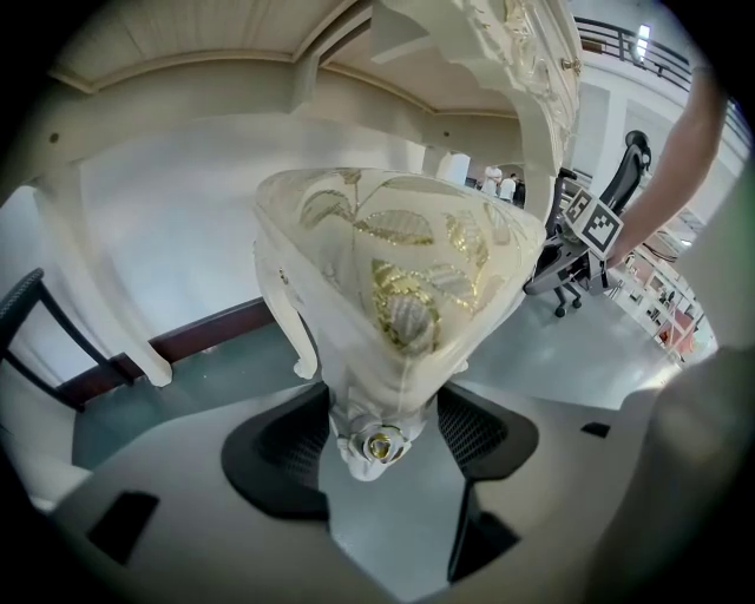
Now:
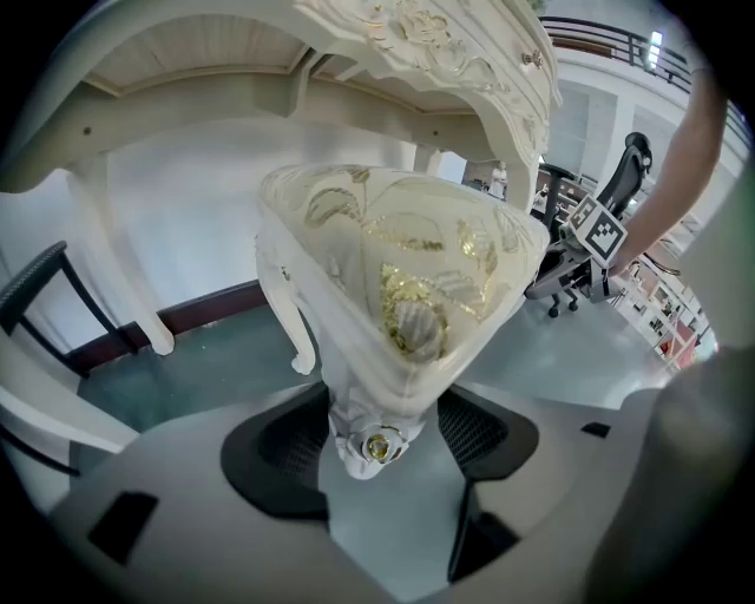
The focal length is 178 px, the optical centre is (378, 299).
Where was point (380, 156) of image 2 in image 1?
[386, 158]
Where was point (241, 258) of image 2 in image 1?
[239, 276]
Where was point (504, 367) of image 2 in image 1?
[520, 374]
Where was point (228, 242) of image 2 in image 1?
[224, 258]
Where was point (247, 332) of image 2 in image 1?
[251, 356]
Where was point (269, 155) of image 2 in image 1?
[268, 158]
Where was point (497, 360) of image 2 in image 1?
[513, 367]
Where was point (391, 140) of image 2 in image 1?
[398, 142]
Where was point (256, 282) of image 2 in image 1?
[258, 300]
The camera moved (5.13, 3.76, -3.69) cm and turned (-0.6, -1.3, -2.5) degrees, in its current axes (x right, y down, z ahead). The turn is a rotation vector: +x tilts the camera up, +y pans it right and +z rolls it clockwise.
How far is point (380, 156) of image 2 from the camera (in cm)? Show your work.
In image 1: (386, 158)
Lens distortion: too large to triangulate
Depth by eye: about 50.6 cm
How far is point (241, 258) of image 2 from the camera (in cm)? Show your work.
In image 1: (239, 276)
Lens distortion: too large to triangulate
Depth by eye: about 43.9 cm
